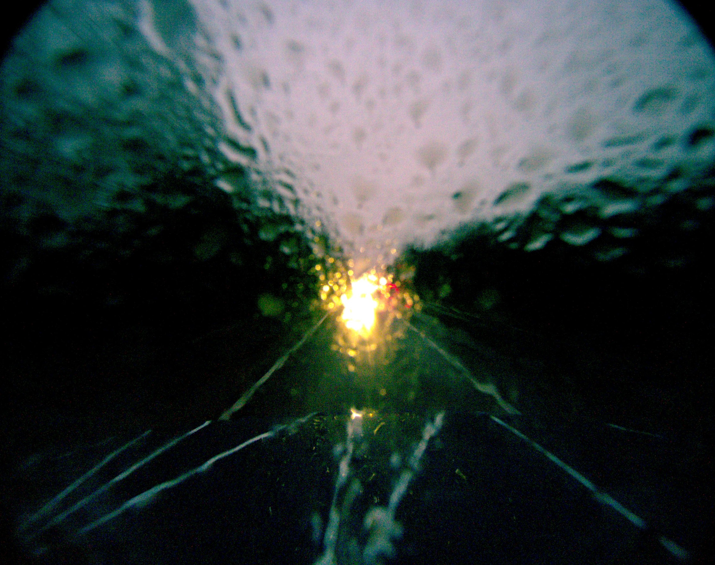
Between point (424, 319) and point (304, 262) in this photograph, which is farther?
point (304, 262)

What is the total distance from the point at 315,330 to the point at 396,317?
168 inches

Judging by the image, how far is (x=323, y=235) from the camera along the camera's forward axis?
200 feet

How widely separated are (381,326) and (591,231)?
18.8 meters

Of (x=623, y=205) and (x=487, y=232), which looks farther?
(x=487, y=232)

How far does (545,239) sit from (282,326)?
884 inches

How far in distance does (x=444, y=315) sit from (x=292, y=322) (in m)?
7.39

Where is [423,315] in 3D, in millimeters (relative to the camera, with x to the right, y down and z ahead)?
(3115, 1470, 12142)

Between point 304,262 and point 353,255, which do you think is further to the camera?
point 353,255

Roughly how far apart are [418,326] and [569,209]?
57.7ft

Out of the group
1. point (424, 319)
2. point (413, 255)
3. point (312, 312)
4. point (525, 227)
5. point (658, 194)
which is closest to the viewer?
point (424, 319)

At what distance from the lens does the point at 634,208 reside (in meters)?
16.3

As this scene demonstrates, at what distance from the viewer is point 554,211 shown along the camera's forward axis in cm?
1963

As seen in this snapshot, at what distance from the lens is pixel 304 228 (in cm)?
3445

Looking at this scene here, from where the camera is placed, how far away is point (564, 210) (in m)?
18.8

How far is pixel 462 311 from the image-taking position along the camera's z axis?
14043 millimetres

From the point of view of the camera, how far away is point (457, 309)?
15.1 meters

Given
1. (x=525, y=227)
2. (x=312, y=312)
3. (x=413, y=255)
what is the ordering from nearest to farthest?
(x=312, y=312) < (x=525, y=227) < (x=413, y=255)

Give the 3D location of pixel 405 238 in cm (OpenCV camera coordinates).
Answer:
(1106, -1122, 5998)

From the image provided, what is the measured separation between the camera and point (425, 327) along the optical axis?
883 cm

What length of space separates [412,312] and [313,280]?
41068mm

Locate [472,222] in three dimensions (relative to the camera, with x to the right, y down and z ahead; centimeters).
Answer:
(1639, -905, 3635)

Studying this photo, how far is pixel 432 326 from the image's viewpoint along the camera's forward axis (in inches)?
364
